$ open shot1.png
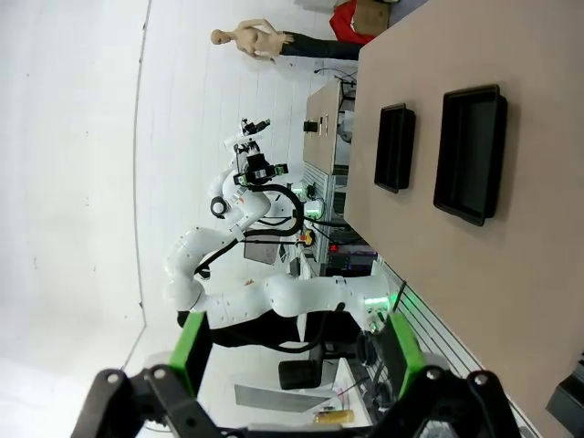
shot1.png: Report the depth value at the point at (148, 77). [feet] 10.2
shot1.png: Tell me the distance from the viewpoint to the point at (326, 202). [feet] 6.8
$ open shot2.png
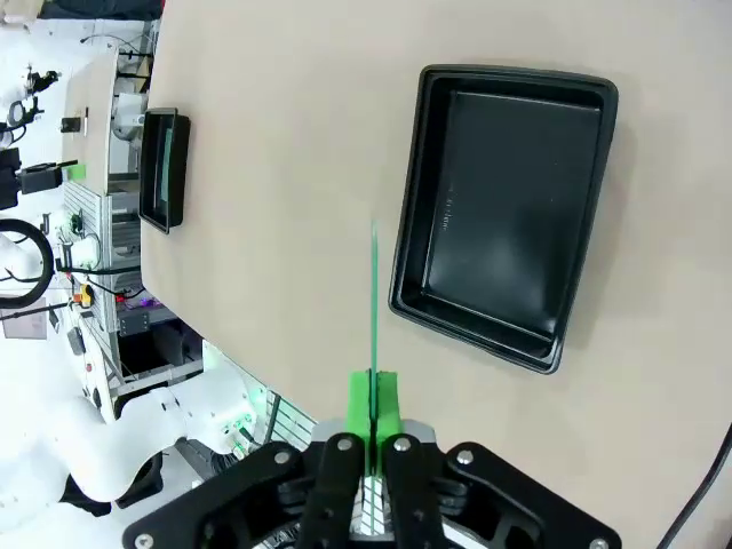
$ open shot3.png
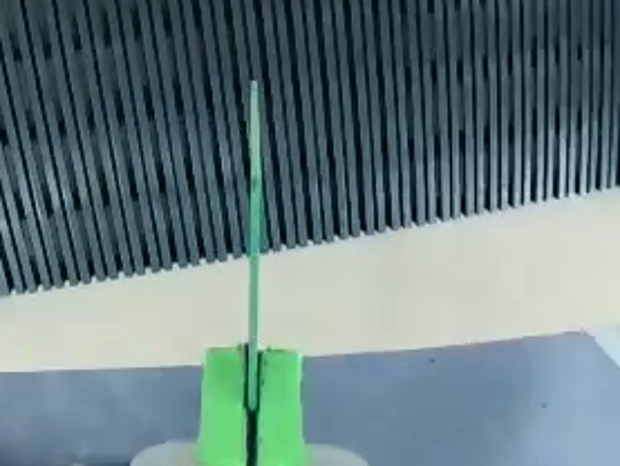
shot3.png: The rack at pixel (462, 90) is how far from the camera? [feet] 1.5
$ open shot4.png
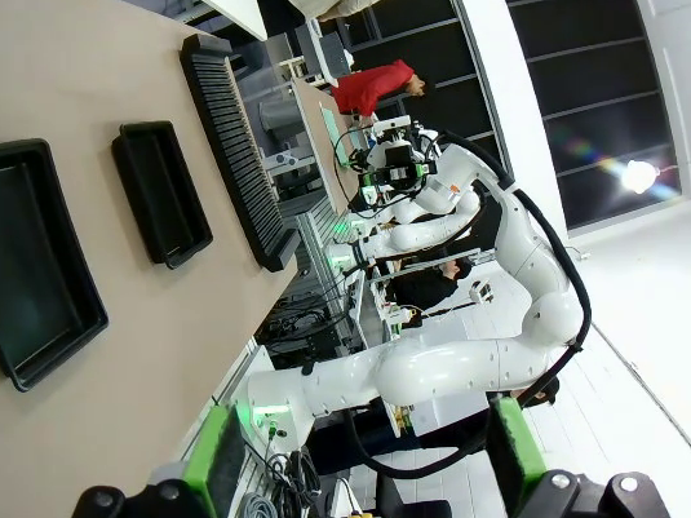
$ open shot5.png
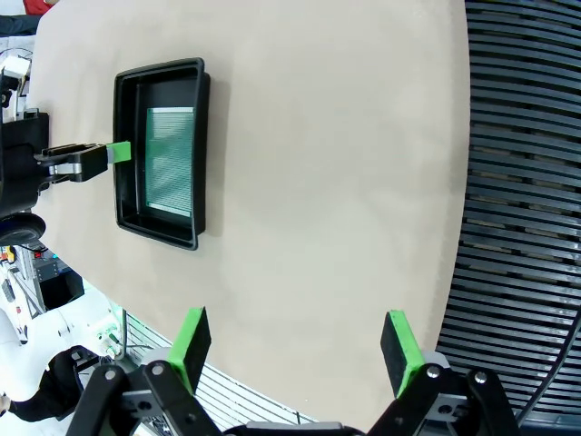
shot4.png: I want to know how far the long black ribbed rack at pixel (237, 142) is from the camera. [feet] 2.9
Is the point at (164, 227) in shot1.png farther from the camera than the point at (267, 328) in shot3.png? yes
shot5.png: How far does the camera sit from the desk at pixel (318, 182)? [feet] 0.9
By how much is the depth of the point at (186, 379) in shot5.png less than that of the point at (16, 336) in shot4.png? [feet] 0.7
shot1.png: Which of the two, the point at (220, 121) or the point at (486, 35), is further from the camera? point at (220, 121)
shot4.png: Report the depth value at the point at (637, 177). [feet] 15.1
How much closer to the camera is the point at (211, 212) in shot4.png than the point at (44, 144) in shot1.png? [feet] 7.5
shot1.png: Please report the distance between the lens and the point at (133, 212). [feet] 11.1
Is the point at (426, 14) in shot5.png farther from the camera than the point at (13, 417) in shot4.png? no
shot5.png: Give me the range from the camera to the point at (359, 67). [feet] 0.8
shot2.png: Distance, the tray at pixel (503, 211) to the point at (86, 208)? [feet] 6.2
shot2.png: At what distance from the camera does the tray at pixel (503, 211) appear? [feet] 0.9
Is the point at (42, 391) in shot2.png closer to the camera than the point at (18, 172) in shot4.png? no
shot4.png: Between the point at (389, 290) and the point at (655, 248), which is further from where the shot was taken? point at (655, 248)
